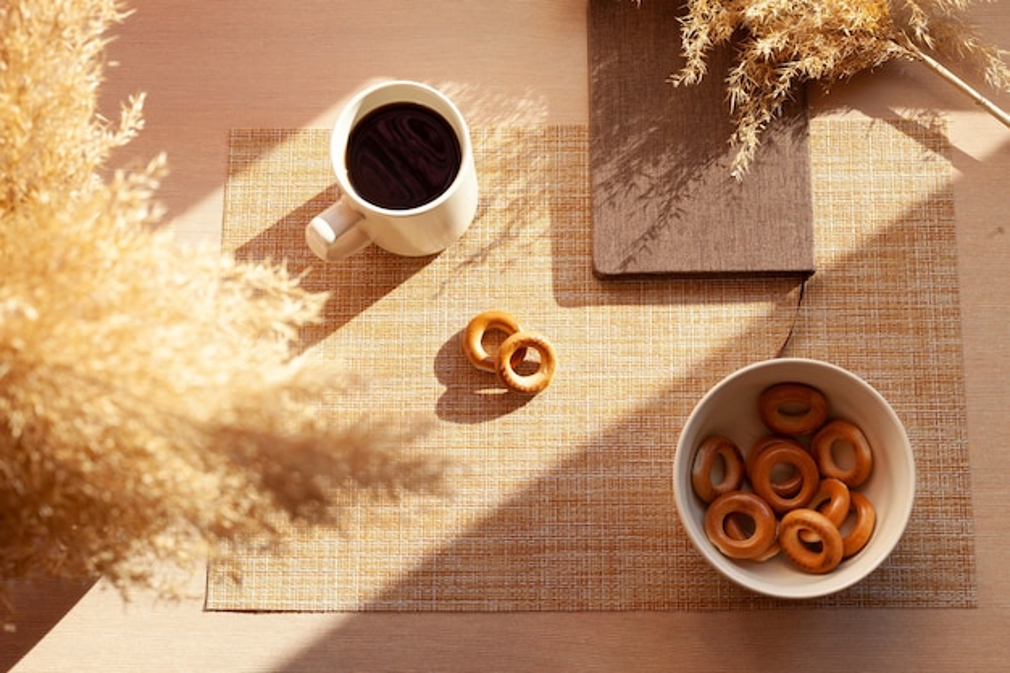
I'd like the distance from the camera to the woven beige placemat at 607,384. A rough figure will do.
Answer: 90 centimetres
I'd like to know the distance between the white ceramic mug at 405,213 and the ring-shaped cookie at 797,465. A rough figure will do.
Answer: 27 centimetres
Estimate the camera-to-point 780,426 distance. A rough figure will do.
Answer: 86 centimetres
